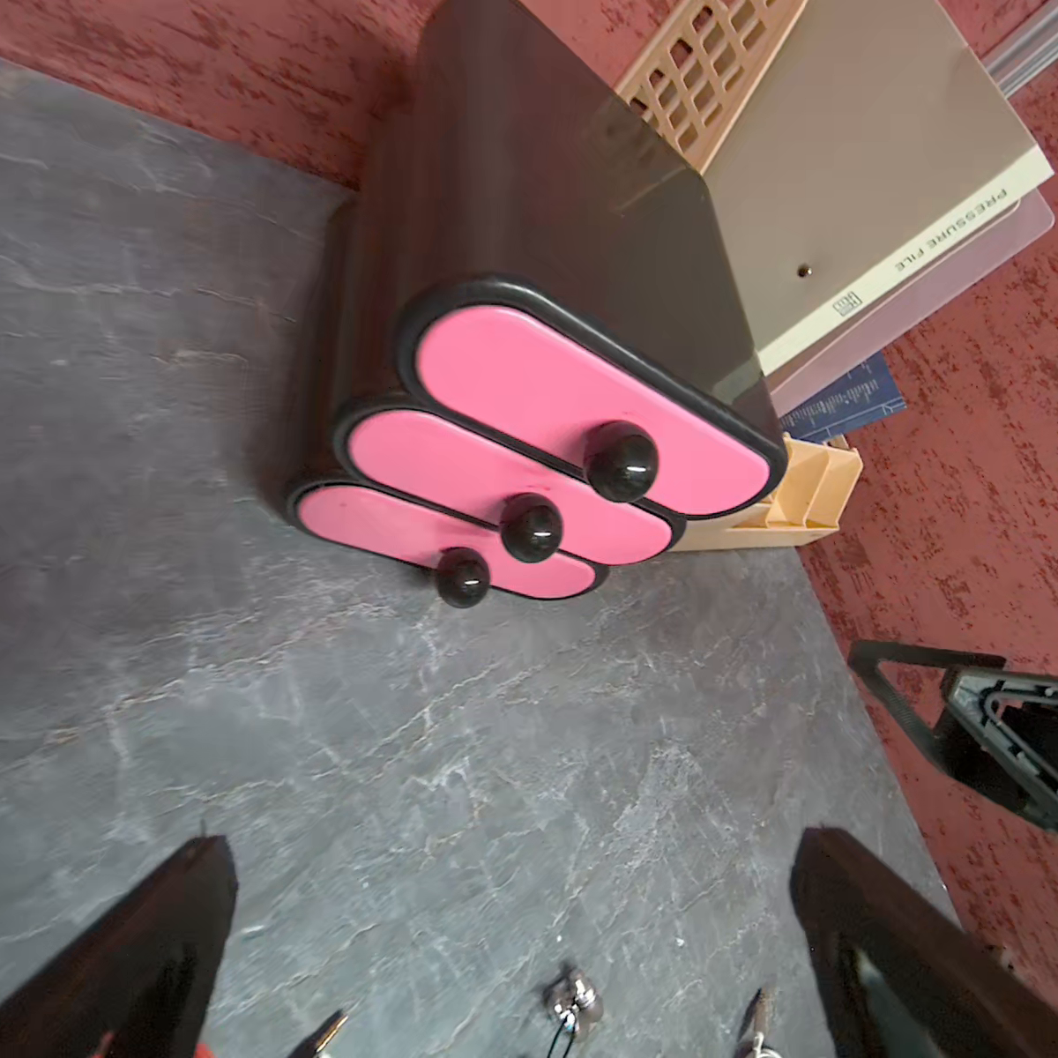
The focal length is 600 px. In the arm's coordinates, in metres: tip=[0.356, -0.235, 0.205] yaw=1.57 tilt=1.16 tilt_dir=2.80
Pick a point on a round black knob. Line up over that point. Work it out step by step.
Round black knob: pixel (532, 523)
Where the gripper would land: (203, 907)
Offset right in the picture ~ 0.079 m
Offset up in the picture ~ 0.139 m
Picture right, in the arm's axes = (cos(yaw), sin(yaw)) = (cos(1.57), sin(1.57)) = (0.001, 1.000)
Picture up, in the arm's axes = (-sin(yaw), cos(yaw)) = (-1.000, 0.001)
Move = offset right * picture right + offset up * picture up = 0.079 * (0.001, 1.000) + 0.139 * (-1.000, 0.001) = (-0.139, 0.079) m
Target = tip + move = (0.356, -0.235) + (-0.139, 0.079) = (0.217, -0.156) m
Distance to move = sqrt((-0.139)**2 + 0.079**2) = 0.160 m
Lined up before the move (within 0.02 m)? 0.160 >= 0.02, so no
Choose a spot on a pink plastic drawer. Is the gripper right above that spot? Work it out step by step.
Pink plastic drawer: pixel (502, 368)
Where the gripper would land: (203, 907)
Offset right in the picture ~ 0.024 m
Offset up in the picture ~ 0.154 m
Picture right, in the arm's axes = (cos(yaw), sin(yaw)) = (cos(1.57), sin(1.57)) = (0.001, 1.000)
Picture up, in the arm's axes = (-sin(yaw), cos(yaw)) = (-1.000, 0.001)
Move = offset right * picture right + offset up * picture up = 0.024 * (0.001, 1.000) + 0.154 * (-1.000, 0.001) = (-0.154, 0.024) m
Target = tip + move = (0.356, -0.235) + (-0.154, 0.024) = (0.202, -0.211) m
Distance to move = sqrt((-0.154)**2 + 0.024**2) = 0.156 m
Lined up (within 0.02 m)? 0.156 >= 0.02, so no
